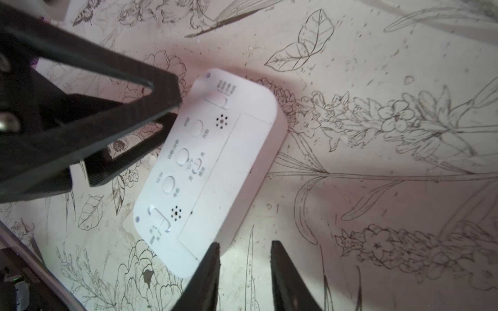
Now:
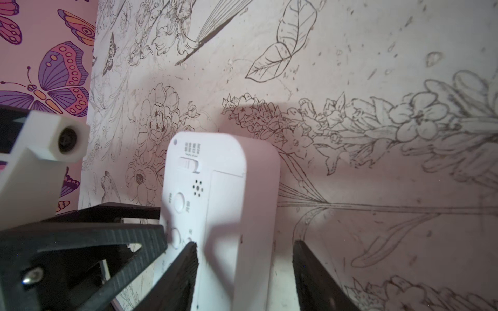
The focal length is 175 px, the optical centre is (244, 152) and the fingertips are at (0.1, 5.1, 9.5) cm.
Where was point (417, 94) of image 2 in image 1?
[397, 101]
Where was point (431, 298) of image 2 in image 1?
[393, 237]
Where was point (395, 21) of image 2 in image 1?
[388, 50]
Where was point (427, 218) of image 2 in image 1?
[395, 183]
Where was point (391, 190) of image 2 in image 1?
[374, 164]
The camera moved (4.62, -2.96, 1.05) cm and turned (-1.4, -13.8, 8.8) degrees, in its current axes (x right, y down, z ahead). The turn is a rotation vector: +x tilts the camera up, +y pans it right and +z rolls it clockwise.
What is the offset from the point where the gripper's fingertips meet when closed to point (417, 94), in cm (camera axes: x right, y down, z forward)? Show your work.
Match in image 1: (397, 101)
Lens distortion: small
Without the rotation = (397, 101) rotated by (1.4, 13.8, -8.8) degrees = (481, 46)
Shift in x = 481 - 417 = 64 px
Pixels from centre = 481 - 244 = 237 px
Depth = (focal length * move right - pixels from centre * move ahead) / shift = (175 * 4.62 - 237 * 1.05) / 64 = (808.5 - 248.85) / 64 = 559.65 / 64 = 8.7 cm
Right of the camera: about 8.7 cm
Down from the camera: about -2.7 cm
From the fingertips = (right, down, depth) - fingertips = (8.7, -2.7, 8.7) - (0.1, 5.1, 9.5) = (8.6, -7.8, -0.8) cm
Is that point where the fingertips would close? no
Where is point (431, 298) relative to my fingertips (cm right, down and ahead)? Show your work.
Match in image 1: (393, 237)
Lens distortion: small
Without the rotation = (393, 237) rotated by (1.4, 13.8, -8.8) degrees = (500, 223)
Shift in y = 223 - 298 = -75 px
Pixels from centre = 223 - 152 = 71 px
Depth = (focal length * move down - pixels from centre * move ahead) / shift = (175 * (-2.96) - 71 * 1.05) / (-75) = (-518 - 74.55) / (-75) = -592.55 / (-75) = 7.9 cm
Right of the camera: about 8.4 cm
Down from the camera: about 6.2 cm
From the fingertips = (right, down, depth) - fingertips = (8.4, 6.2, 7.9) - (0.1, 5.1, 9.5) = (8.3, 1.1, -1.6) cm
Is that point where the fingertips would close? no
